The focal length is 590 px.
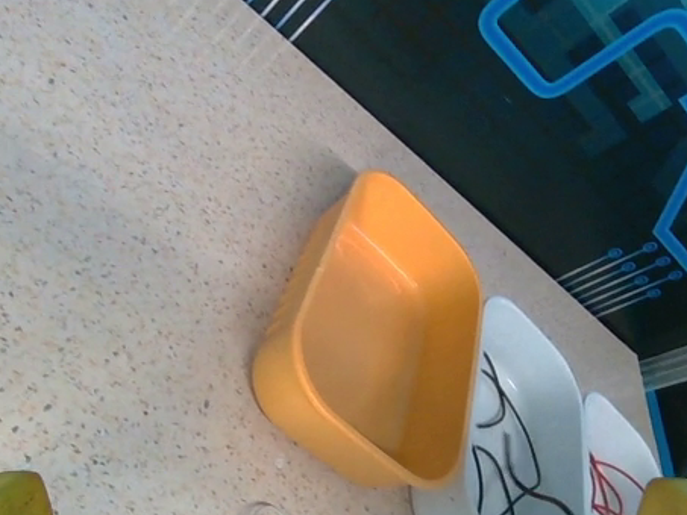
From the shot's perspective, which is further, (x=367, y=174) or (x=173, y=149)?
(x=367, y=174)

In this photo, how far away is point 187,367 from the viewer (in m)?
0.362

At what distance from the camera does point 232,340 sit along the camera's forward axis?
15.62 inches

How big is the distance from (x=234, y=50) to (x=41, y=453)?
38.8cm

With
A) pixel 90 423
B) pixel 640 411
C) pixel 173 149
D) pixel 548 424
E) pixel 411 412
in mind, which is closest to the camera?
pixel 90 423

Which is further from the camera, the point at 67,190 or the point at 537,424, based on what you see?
the point at 537,424

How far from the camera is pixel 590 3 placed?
1.862ft

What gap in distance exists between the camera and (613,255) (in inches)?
31.67

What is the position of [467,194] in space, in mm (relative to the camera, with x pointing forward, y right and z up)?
(750, 156, 78)

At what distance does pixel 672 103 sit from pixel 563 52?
13.7cm

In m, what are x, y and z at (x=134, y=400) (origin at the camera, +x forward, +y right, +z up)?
(0.328, -0.119, -0.081)

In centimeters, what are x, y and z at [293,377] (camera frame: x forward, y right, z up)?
(34.3, -2.9, -7.1)

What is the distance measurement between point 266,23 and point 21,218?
358mm

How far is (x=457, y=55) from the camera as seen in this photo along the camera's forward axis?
0.618 m

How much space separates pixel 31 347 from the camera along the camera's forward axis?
30.2cm

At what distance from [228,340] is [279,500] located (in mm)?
109

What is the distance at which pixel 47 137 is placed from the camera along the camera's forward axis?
0.365 meters

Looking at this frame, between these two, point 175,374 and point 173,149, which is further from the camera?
point 173,149

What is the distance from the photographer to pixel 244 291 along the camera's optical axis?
42.3 cm

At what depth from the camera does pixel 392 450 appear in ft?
1.472

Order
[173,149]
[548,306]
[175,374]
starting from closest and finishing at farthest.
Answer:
[175,374] → [173,149] → [548,306]

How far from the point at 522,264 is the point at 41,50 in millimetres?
603

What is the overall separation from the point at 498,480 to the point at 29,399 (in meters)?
0.408
